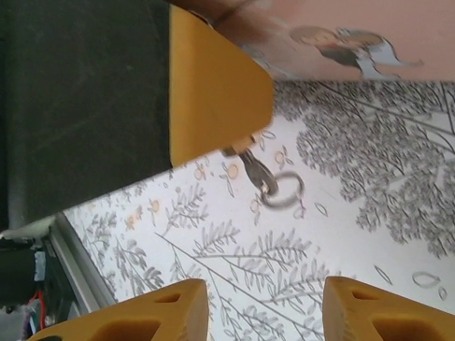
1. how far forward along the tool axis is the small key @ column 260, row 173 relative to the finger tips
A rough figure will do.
Something like 10 cm.
